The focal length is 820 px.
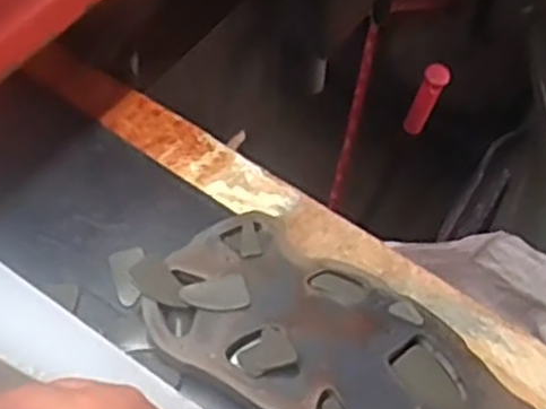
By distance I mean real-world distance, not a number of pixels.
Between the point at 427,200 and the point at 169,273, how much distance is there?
46.73 inches

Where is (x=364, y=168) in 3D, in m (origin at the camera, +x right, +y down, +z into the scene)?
(0.187, -0.073, 1.678)

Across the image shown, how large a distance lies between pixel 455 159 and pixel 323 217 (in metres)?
1.086

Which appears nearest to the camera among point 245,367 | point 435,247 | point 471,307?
point 245,367

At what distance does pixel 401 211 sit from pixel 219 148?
3.543ft

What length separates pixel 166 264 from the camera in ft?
1.675

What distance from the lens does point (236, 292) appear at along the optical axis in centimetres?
50.3

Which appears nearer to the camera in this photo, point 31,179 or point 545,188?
point 31,179

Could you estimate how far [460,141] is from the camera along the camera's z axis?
5.282ft

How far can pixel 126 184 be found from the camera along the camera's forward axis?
58.6 centimetres

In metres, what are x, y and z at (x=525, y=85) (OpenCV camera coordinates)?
(0.491, -0.232, 1.597)

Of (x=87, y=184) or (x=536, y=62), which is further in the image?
(x=536, y=62)

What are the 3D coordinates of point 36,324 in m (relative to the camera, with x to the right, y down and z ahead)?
(-0.137, 0.070, 0.477)

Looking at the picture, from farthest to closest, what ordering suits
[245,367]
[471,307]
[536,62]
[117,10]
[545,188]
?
[536,62] > [545,188] > [117,10] > [471,307] > [245,367]

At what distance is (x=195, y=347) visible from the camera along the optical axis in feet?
1.579

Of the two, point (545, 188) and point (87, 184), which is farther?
point (545, 188)

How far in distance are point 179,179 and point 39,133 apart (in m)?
0.108

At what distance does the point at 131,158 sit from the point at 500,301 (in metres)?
0.652

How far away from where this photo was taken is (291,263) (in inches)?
20.56

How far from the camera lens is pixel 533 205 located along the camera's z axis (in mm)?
1363

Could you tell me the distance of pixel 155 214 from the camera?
0.571 metres

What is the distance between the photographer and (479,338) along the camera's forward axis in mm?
536

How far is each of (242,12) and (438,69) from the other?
34.5 cm
